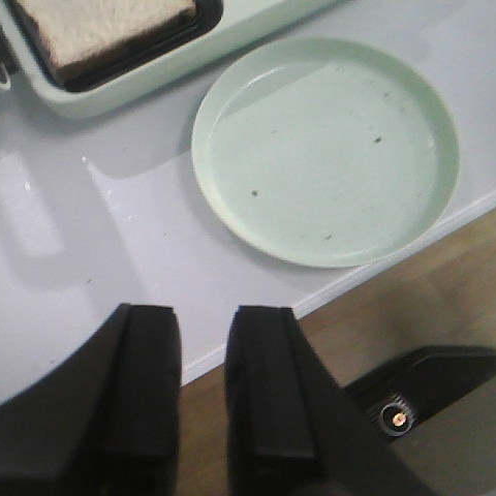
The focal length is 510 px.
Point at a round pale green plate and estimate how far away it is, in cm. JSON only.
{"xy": [327, 150], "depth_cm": 37.2}
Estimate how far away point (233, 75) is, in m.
0.386
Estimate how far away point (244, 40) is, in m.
0.377
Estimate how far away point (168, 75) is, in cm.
36.9
